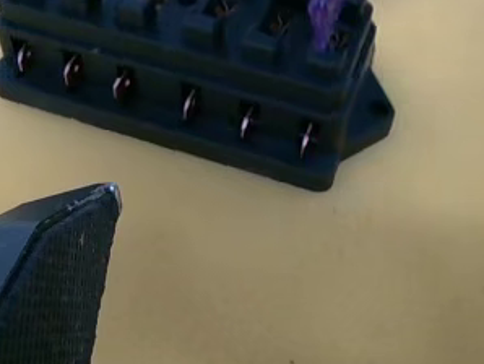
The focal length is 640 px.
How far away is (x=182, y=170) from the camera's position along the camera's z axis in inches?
6.58

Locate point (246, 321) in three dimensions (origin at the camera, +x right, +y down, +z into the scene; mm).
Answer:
(1, 30, 139)

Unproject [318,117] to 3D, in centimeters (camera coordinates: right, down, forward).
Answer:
(1.8, -1.5, 14.8)

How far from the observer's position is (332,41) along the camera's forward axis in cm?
14.8

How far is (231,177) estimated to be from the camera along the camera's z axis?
165mm

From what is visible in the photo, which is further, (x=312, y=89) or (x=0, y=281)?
(x=312, y=89)

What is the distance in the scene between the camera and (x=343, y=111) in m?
0.148

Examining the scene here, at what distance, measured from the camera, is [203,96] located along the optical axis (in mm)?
159

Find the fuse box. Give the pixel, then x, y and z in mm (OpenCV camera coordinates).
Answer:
[184, 64], at (-14, -28, 154)

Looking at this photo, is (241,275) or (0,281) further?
(241,275)

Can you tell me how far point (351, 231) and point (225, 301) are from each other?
1.39 inches

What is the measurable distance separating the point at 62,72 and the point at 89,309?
93 millimetres

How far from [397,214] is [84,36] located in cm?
9.0

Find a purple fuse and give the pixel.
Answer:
[329, 8]

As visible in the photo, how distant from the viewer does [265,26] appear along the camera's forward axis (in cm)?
15.4

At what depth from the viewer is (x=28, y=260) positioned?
0.073m

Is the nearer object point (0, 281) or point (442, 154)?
point (0, 281)

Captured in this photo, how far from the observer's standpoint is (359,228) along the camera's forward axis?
0.154 m

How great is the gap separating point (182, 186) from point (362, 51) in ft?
0.185
